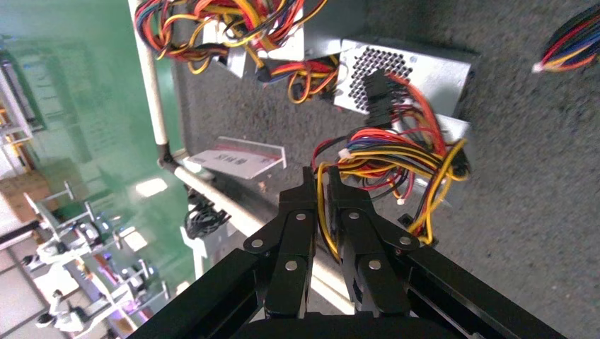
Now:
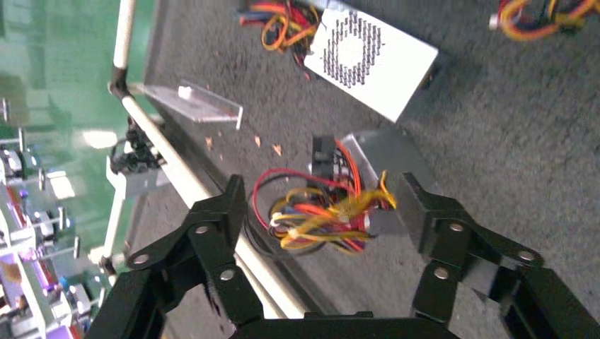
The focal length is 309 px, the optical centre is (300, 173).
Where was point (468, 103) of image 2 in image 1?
[514, 93]
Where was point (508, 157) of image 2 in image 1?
[575, 134]
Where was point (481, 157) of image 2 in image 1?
[544, 141]
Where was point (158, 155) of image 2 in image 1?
[222, 211]
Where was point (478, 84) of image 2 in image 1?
[519, 73]
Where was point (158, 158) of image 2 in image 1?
[223, 214]
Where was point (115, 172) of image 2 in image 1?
[192, 238]
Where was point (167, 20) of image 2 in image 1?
[187, 88]
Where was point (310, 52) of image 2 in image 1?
[339, 93]
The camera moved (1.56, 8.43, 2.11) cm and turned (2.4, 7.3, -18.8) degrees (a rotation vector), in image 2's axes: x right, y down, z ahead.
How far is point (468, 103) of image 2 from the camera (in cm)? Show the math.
In image 1: (514, 93)
Lens distortion: small
Corrected for the turn = (514, 93) rotated by (-2.4, -7.3, 18.8) degrees = (471, 173)
Shift in y = 173 − 103 = 70 px
Pixels from centre = 173 − 173 = 0 px
Depth = (focal length × move down − pixels from centre × move ahead) ÷ shift = (309 × 8.43 − 0 × 2.11) ÷ 70 = (2604.87 − 0) ÷ 70 = 2604.87 ÷ 70 = 37.2 cm
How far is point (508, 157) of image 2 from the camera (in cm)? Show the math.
In image 1: (575, 134)
Lens distortion: small
Corrected for the turn = (575, 134) rotated by (-2.4, -7.3, 18.8) degrees = (508, 226)
Shift in y = 226 − 157 = 69 px
Pixels from centre = 226 − 173 = 53 px
Depth = (focal length × move down − pixels from centre × move ahead) ÷ shift = (309 × 8.43 − 53 × 2.11) ÷ 69 = (2604.87 − 111.83) ÷ 69 = 2493.04 ÷ 69 = 36.1 cm
